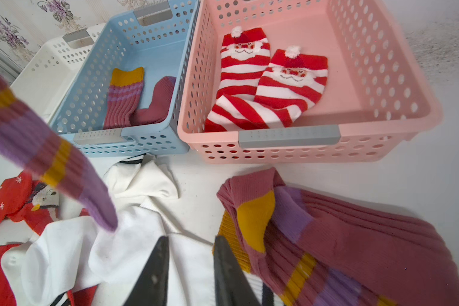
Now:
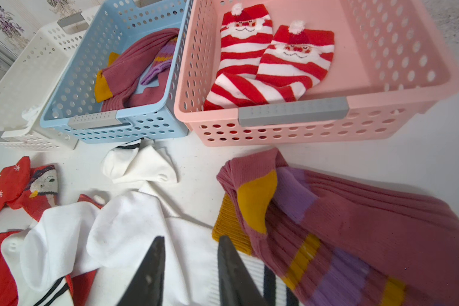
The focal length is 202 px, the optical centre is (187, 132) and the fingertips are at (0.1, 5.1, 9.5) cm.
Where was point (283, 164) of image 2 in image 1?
[281, 184]
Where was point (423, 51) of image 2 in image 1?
[407, 84]
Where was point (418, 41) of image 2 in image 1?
[402, 74]
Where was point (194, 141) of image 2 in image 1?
[195, 157]
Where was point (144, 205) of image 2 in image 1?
[145, 220]
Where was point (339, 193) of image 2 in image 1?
[333, 213]
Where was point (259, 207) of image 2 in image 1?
[258, 227]
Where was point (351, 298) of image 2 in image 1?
out of view
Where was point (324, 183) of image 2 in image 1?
[319, 203]
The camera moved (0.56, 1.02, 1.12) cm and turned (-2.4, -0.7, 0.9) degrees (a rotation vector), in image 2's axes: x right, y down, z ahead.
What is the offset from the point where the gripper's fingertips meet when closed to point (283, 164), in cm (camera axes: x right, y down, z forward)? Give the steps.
Match in image 1: (281, 184)
Lens distortion: small, but non-square pixels can throw off triangulation
Depth ~ 21.3 cm
Right of the camera ~ 10.2 cm
Down from the camera ~ 3.2 cm
Offset = (right, down, depth) - fingertips = (10.2, 3.2, 21.3) - (0.1, 5.1, 9.5) = (10.1, -1.9, 11.8) cm
Is that point where the fingertips would close? no
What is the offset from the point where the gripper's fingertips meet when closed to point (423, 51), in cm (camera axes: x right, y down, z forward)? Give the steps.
Match in image 1: (407, 84)
Lens distortion: small, but non-square pixels can throw off triangulation
Depth ~ 15.7 cm
Right of the camera ~ 18.4 cm
Down from the camera ~ -5.9 cm
Offset = (right, down, depth) - fingertips = (18.4, -5.9, 15.7) - (0.1, 5.1, 9.5) = (18.3, -11.0, 6.2) cm
Is that point where the fingertips would close? no
